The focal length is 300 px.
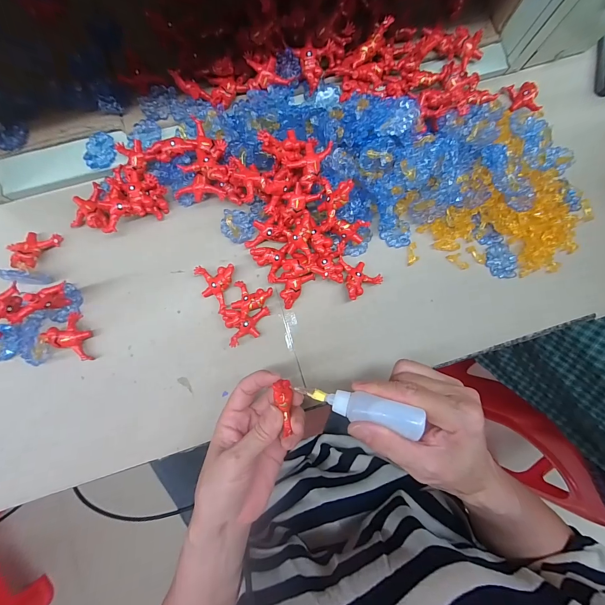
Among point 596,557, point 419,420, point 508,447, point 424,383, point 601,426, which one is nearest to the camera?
point 419,420

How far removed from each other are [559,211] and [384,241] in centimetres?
18.3

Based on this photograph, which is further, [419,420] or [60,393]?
[60,393]

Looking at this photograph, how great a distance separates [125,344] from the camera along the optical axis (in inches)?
11.83

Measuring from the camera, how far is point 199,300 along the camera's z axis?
0.306 metres

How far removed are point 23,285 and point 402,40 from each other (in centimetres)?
45.3

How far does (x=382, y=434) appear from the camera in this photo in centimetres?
20.4

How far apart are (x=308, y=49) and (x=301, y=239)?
7.31 inches

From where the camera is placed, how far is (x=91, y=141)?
0.305 meters

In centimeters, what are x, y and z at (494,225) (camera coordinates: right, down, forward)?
(20.3, -8.2, 31.7)

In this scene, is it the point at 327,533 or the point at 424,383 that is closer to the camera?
the point at 424,383

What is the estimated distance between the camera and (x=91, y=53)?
0.304m

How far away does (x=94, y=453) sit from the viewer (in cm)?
28.7

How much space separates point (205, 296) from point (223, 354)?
0.061m

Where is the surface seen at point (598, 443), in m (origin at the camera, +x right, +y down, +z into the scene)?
(0.432, 0.205, 0.438)

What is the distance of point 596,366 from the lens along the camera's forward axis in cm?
40.3

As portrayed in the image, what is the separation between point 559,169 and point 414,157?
179 millimetres

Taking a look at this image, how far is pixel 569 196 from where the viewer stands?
1.077 ft

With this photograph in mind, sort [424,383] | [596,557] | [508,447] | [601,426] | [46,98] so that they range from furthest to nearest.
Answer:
[508,447], [601,426], [46,98], [596,557], [424,383]

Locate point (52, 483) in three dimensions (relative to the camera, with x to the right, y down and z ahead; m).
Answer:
(-0.235, 0.171, 0.283)

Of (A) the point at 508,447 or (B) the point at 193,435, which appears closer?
(B) the point at 193,435

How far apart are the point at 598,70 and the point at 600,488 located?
2.092 feet

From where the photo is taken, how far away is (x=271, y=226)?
30.1 cm
